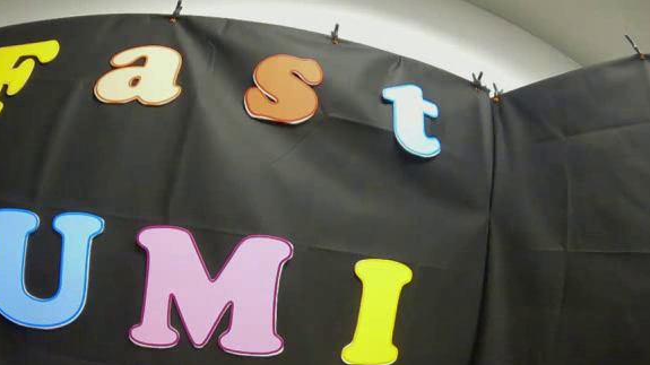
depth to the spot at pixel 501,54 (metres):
1.43
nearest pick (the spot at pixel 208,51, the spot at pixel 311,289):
spot at pixel 311,289
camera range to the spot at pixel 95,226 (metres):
0.70
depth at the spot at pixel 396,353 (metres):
0.82
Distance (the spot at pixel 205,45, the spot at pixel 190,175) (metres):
0.46
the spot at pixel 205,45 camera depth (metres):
0.94
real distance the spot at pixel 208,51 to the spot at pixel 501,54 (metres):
1.25
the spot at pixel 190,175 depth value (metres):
0.80
